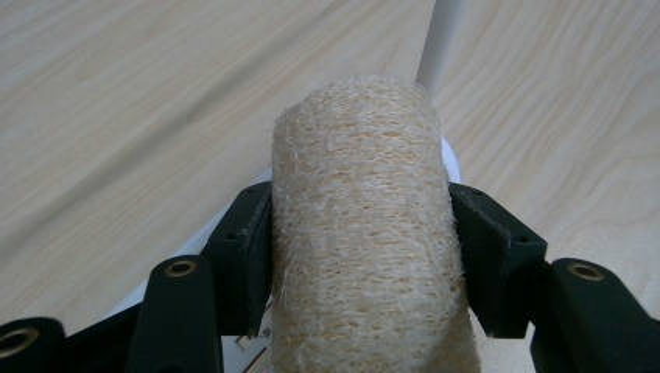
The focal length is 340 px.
From this vantage point, how far off is the spot at pixel [561, 45] (centimetres)? Digits only.
Answer: 18.2
Which one is less deep in the scene, the spot at pixel [224, 97] or the spot at pixel [346, 257]?
Answer: spot at pixel [346, 257]
How far away does the spot at pixel [347, 42] sit from the point where this was shot (centimetres)? Digits only.
Answer: 18.4
Taking depth into account, what's the distance between the spot at pixel [97, 101] and the spot at pixel [561, 45] (centimetres)? Digits only.
Answer: 24.5
The spot at pixel [346, 257] is how far from the spot at pixel [44, 20] (centimetres)? Digits only.
Answer: 24.3
